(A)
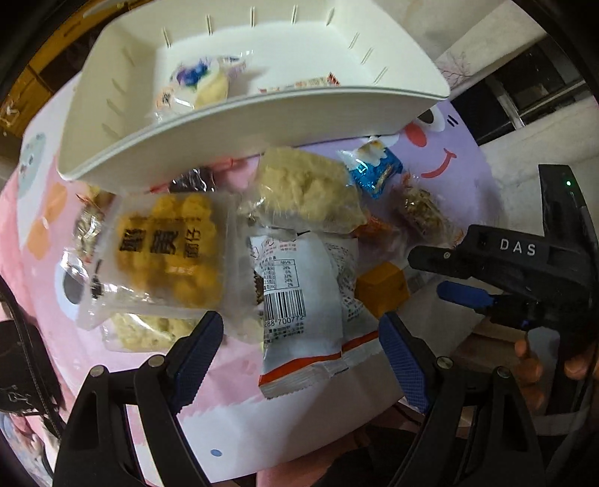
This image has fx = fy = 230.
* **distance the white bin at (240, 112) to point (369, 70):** 21.7 cm
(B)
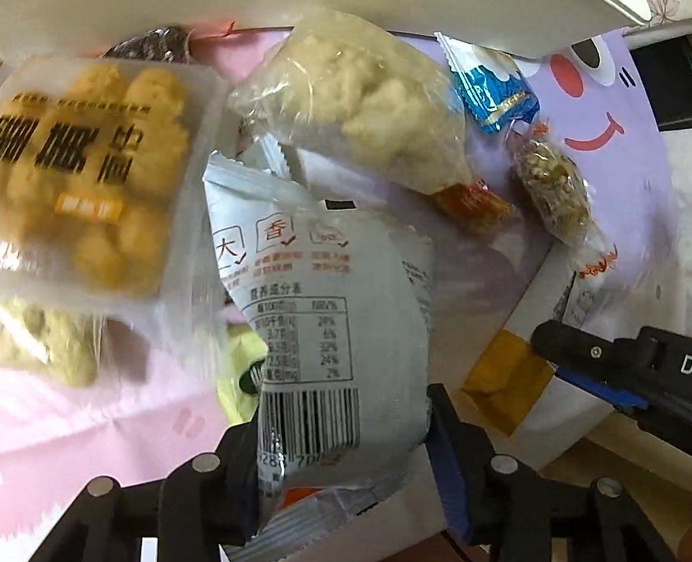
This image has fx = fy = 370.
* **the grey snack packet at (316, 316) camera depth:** 8.4 cm
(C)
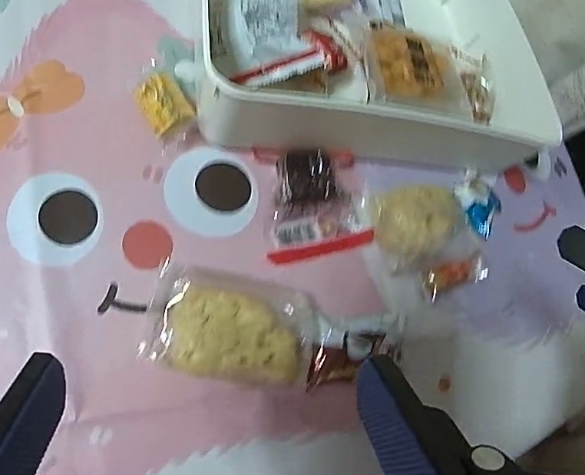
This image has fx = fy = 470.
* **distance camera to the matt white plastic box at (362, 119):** 31.0 cm
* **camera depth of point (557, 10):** 45.1 cm
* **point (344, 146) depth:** 35.4 cm
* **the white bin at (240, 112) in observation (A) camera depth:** 10.5 cm
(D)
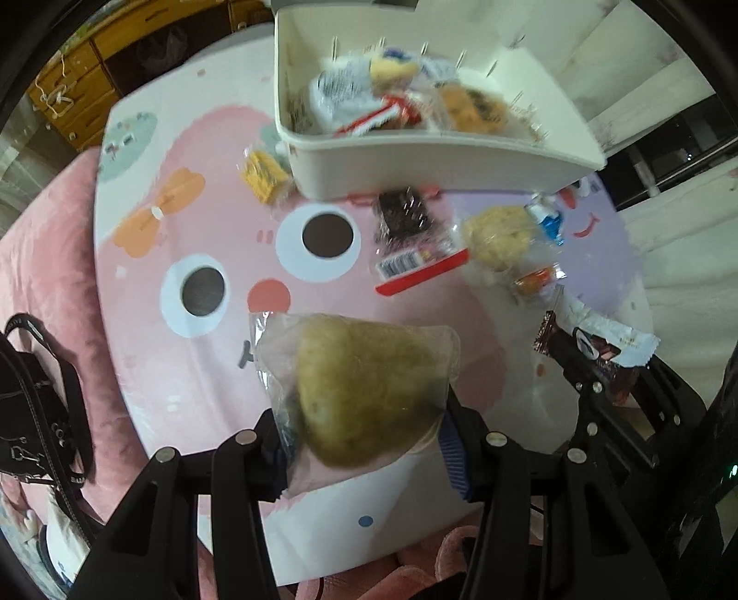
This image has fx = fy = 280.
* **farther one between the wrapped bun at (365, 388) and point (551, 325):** point (551, 325)
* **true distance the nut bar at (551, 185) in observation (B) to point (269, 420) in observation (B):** 16.3 cm
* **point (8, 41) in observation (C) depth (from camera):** 31.3 cm
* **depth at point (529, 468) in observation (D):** 6.1 cm
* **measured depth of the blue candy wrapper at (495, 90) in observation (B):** 16.0 cm
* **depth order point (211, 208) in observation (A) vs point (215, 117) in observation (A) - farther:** point (211, 208) in observation (A)
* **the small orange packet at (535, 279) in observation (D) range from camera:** 22.6 cm
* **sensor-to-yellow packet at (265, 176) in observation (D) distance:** 19.6 cm
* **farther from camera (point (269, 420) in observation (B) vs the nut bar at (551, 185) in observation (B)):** the nut bar at (551, 185) in observation (B)
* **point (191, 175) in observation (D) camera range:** 21.1 cm
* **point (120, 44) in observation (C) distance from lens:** 34.6 cm
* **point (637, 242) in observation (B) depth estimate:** 21.4 cm
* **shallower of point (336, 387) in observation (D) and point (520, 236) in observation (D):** point (336, 387) in observation (D)
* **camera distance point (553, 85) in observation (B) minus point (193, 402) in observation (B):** 3.8 cm
